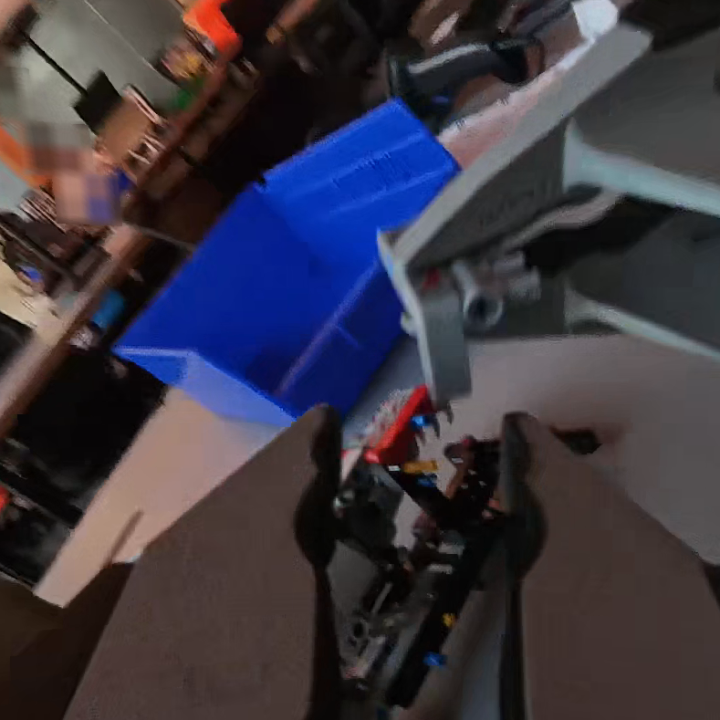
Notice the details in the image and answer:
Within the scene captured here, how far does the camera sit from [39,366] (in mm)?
1853

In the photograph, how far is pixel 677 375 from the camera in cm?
29.3

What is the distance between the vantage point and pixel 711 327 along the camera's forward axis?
14.7 centimetres

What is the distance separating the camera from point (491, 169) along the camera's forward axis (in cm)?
14.6

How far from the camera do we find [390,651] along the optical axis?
257 mm

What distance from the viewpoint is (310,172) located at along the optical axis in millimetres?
650

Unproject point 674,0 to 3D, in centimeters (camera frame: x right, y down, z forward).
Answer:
(6.2, -6.7, 15.1)

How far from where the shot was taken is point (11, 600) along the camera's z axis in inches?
19.41

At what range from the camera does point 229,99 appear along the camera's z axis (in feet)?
16.74

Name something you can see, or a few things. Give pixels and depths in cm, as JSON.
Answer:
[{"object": "black Lego model", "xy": [402, 595], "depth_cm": 26.9}, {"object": "blue bin", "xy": [290, 293], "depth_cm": 75.8}, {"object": "white table", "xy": [641, 424], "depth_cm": 28.7}]
